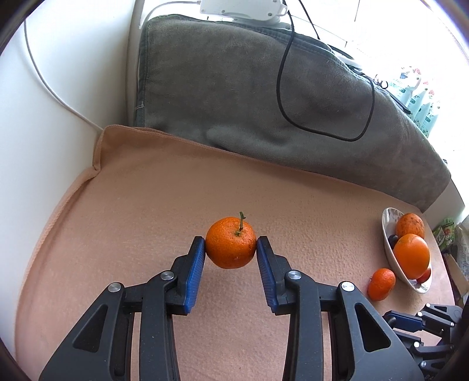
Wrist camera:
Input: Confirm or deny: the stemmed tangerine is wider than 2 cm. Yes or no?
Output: Yes.
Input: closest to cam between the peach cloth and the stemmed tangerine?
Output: The stemmed tangerine.
